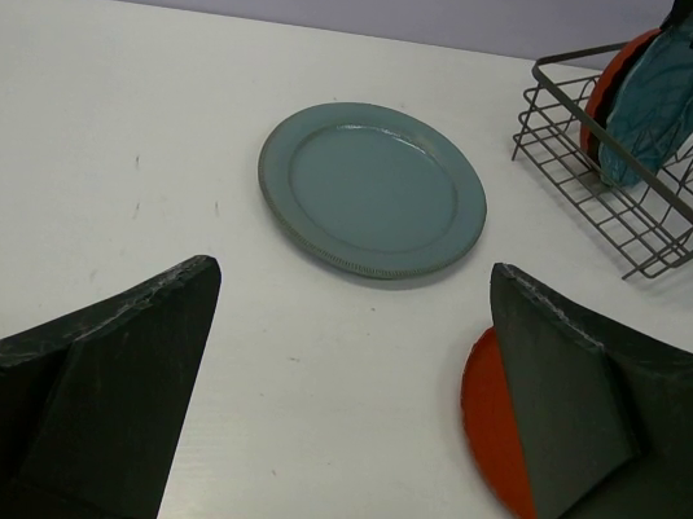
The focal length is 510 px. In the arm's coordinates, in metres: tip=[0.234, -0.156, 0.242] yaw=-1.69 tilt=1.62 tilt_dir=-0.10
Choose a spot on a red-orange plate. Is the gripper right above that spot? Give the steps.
Red-orange plate: at (491, 430)
Spot straight below the gripper: (260, 482)
Error right in the image ≈ 0.158 m
Error up in the image ≈ 0.046 m
Image right, in the arm's axes = (cos(yaw), sin(yaw)) = (cos(-1.69), sin(-1.69)) = (-0.119, -0.993)
Image up, in the arm's axes = (-sin(yaw), cos(yaw)) = (0.993, -0.119)
Move = error right · image right + error up · image up = 0.158 · (-0.119, -0.993) + 0.046 · (0.993, -0.119) = (0.027, -0.162) m
New position = tip + move = (0.234, -0.156) + (0.027, -0.162) = (0.261, -0.318) m
Distance to move = √(0.027² + (-0.162)²) = 0.164 m
Lined up (within 0.02 m)? 0.164 ≥ 0.02, so no
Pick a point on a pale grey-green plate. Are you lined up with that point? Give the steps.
Pale grey-green plate: at (373, 192)
Spot straight below the gripper: (260, 482)
Error right in the image ≈ 0.065 m
Error up in the image ≈ 0.256 m
Image right, in the arm's axes = (cos(yaw), sin(yaw)) = (cos(-1.69), sin(-1.69)) = (-0.119, -0.993)
Image up, in the arm's axes = (-sin(yaw), cos(yaw)) = (0.993, -0.119)
Move = error right · image right + error up · image up = 0.065 · (-0.119, -0.993) + 0.256 · (0.993, -0.119) = (0.246, -0.095) m
New position = tip + move = (0.234, -0.156) + (0.246, -0.095) = (0.480, -0.251) m
Distance to move = √(0.246² + (-0.095)²) = 0.264 m
Lined up (within 0.02 m)? 0.264 ≥ 0.02, so no
